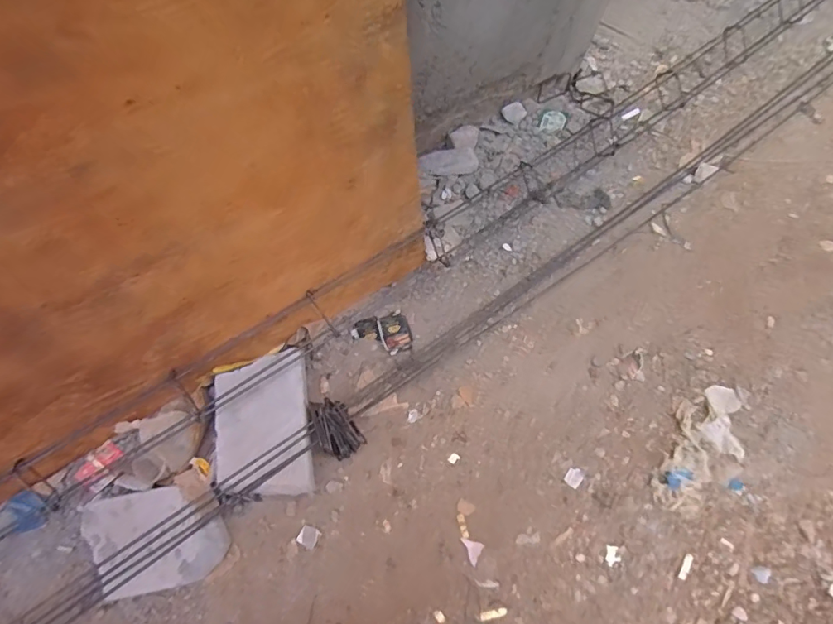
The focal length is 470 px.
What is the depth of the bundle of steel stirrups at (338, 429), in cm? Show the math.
Edges: (313, 402), (348, 457)
True size: about 15.2 cm
Size in the image = sqrt((348 - 313)^2 + (457 - 402)^2) = 65 px
Depth = focal length * true size / size in the image = 470 * 15.2 / 65 = 109.9 cm
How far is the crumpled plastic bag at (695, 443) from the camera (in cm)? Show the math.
Edges: (694, 398), (694, 514)
True size: about 28.6 cm
Size in the image = 514 - 398 = 116 px
Depth = focal length * true size / size in the image = 470 * 28.6 / 116 = 115.9 cm
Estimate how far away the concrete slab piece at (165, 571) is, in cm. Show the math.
Edges: (92, 556), (226, 527)
True size: about 29.3 cm
Size in the image = sqrt((226 - 92)^2 + (556 - 527)^2) = 137 px
Depth = focal length * true size / size in the image = 470 * 29.3 / 137 = 100.5 cm
